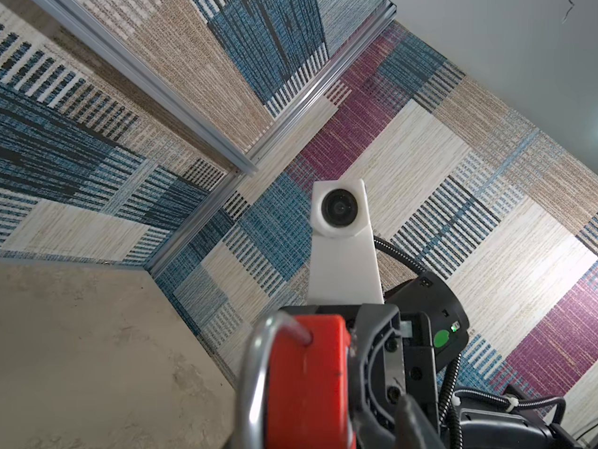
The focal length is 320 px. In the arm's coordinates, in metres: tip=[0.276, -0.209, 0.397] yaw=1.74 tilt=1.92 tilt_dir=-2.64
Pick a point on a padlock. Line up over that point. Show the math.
Padlock: pixel (307, 400)
Going straight down, the gripper lands: below the picture
Gap right in the picture ≈ -0.013 m
Gap up in the picture ≈ -0.014 m (as if seen from straight overhead; perspective puts the point's pixel above the landing spot)
Picture right, in the arm's axes = (cos(yaw), sin(yaw)) = (cos(1.74), sin(1.74)) = (-0.168, 0.986)
Picture up, in the arm's axes = (-sin(yaw), cos(yaw)) = (-0.986, -0.168)
Move = gap right × picture right + gap up × picture up = -0.013 × (-0.168, 0.986) + (-0.014) × (-0.986, -0.168) = (0.016, -0.010) m
New position = tip + move = (0.276, -0.209) + (0.016, -0.010) = (0.292, -0.219) m
Distance to move = √(0.016² + (-0.010)²) = 0.019 m
Lined up before the move (within 0.02 m)? 0.019 < 0.02, so yes
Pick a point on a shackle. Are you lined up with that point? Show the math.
Shackle: pixel (250, 400)
Going straight down, the gripper lands: below the picture
Gap right in the picture ≈ -0.024 m
Gap up in the picture ≈ -0.026 m (as if seen from straight overhead; perspective puts the point's pixel above the landing spot)
Picture right, in the arm's axes = (cos(yaw), sin(yaw)) = (cos(1.74), sin(1.74)) = (-0.168, 0.986)
Picture up, in the arm's axes = (-sin(yaw), cos(yaw)) = (-0.986, -0.168)
Move = gap right × picture right + gap up × picture up = -0.024 × (-0.168, 0.986) + (-0.026) × (-0.986, -0.168) = (0.030, -0.019) m
New position = tip + move = (0.276, -0.209) + (0.030, -0.019) = (0.306, -0.228) m
Distance to move = √(0.030² + (-0.019)²) = 0.036 m
Lined up (within 0.02 m)? 0.036 ≥ 0.02, so no
